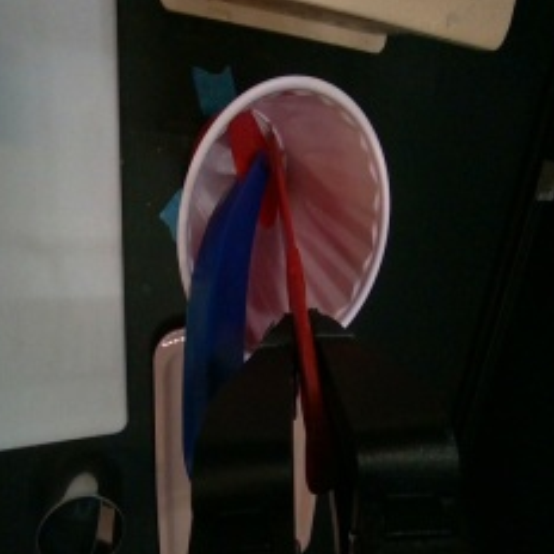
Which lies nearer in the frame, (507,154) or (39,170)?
(39,170)

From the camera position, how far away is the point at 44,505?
0.956ft

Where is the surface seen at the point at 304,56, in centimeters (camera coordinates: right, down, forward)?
(1.9, -11.4, 25.8)

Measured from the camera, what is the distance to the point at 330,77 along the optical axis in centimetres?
26.9

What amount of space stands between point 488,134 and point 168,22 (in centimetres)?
28.0

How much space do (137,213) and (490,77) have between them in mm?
300

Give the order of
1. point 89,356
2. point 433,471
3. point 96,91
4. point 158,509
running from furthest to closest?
point 158,509 → point 89,356 → point 96,91 → point 433,471

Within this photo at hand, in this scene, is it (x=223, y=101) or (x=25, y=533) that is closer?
(x=223, y=101)

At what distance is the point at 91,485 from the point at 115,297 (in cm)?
11.4

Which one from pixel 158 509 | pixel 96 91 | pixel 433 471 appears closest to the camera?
pixel 433 471

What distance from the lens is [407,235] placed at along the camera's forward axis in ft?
1.104

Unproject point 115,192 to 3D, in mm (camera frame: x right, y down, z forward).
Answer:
(-104, -41, 244)

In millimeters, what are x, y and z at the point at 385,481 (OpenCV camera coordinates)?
(19, 27, 65)

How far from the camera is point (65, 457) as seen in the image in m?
0.289

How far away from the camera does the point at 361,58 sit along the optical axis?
27.3cm

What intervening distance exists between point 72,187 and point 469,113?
31.3cm

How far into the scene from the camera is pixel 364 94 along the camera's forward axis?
282mm

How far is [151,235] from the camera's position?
26.1cm

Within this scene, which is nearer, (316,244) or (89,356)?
(316,244)

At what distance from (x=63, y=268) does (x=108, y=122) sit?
78mm

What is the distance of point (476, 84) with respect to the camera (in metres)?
0.313

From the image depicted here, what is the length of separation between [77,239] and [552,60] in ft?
1.347

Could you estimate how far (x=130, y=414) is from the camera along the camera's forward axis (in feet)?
0.977
